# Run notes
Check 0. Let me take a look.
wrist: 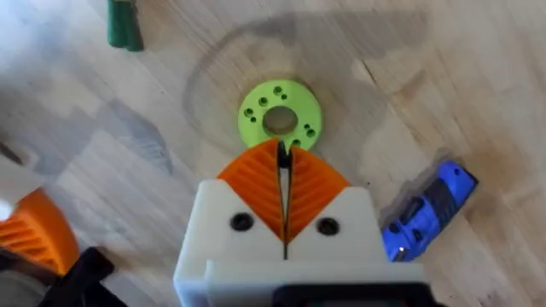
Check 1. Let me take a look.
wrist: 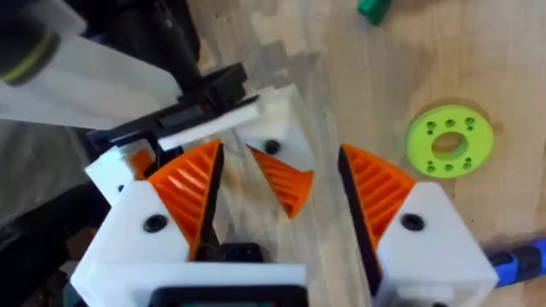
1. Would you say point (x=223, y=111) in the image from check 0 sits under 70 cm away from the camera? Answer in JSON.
{"value": true}
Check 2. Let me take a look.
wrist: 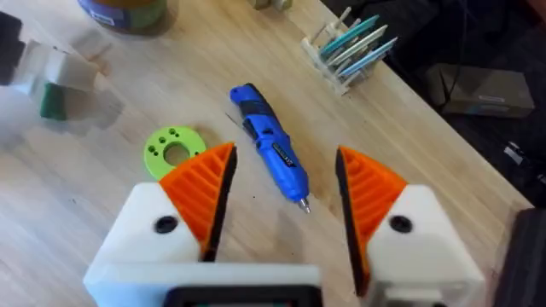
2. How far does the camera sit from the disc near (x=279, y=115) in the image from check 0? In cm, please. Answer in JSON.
{"value_cm": 34.2}
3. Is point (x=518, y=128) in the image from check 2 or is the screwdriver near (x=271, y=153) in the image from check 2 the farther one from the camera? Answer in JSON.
{"value": "point (x=518, y=128) in the image from check 2"}
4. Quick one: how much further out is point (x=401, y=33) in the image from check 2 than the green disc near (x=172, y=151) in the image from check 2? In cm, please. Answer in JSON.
{"value_cm": 136.4}
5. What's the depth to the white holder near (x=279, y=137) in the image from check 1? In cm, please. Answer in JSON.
{"value_cm": 19.5}
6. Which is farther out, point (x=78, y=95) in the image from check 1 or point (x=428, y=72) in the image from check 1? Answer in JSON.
{"value": "point (x=428, y=72) in the image from check 1"}
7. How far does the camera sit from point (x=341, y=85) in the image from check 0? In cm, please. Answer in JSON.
{"value_cm": 32.9}
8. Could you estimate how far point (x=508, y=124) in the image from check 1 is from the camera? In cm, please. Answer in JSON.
{"value_cm": 34.7}
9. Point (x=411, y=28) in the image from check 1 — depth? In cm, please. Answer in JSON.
{"value_cm": 32.1}
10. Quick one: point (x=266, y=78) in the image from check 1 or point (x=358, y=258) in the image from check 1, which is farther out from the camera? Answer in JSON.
{"value": "point (x=358, y=258) in the image from check 1"}
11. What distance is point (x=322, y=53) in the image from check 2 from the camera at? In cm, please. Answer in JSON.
{"value_cm": 55.1}
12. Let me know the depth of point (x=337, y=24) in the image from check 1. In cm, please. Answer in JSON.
{"value_cm": 33.3}
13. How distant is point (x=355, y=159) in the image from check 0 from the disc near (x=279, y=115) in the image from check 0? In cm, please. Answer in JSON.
{"value_cm": 10.2}
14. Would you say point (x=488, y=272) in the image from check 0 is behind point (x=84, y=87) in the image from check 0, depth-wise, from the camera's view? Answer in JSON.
{"value": true}
